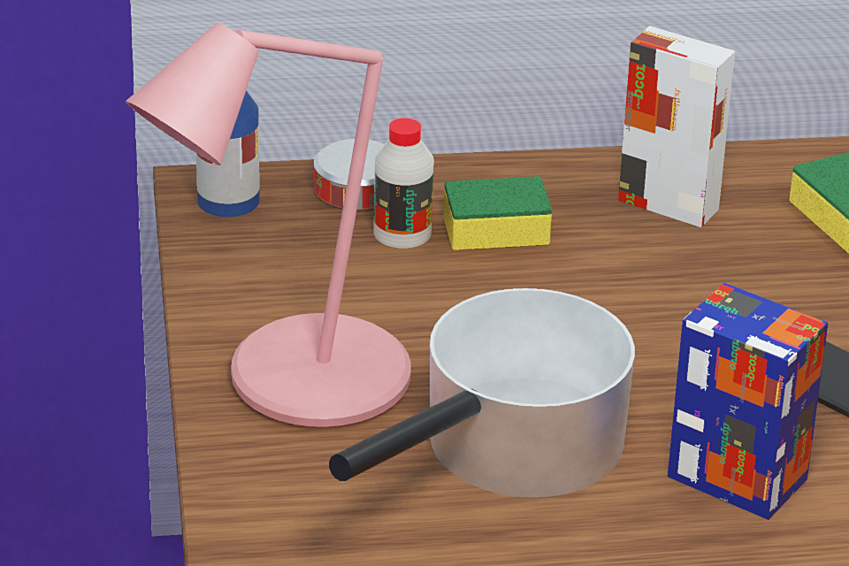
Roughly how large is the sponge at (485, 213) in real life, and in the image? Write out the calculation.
Physical span ≈ 10.3 cm
Opposite edges: (443, 216), (551, 210)
Span in pixels = √((551 − 443)² + (216 − 210)²) = 108 px
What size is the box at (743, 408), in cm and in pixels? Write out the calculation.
Physical span ≈ 17.5 cm
Opposite edges: (731, 503), (758, 297)
Span in pixels = √((758 − 731)² + (503 − 297)²) = 208 px
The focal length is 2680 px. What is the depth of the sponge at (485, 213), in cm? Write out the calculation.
Depth = focal length × physical span / span in pixels = 2680 × 10.3 / 108 = 255.6 cm
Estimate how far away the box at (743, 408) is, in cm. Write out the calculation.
Depth = focal length × physical span / span in pixels = 2680 × 17.5 / 208 = 225.5 cm
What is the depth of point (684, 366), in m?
2.166
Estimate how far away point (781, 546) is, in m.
2.162
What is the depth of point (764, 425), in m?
2.145
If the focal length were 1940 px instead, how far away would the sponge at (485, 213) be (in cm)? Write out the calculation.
Depth = focal length × physical span / span in pixels = 1940 × 10.3 / 108 = 185.0 cm
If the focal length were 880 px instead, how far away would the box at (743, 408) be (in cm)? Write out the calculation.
Depth = focal length × physical span / span in pixels = 880 × 17.5 / 208 = 74.0 cm
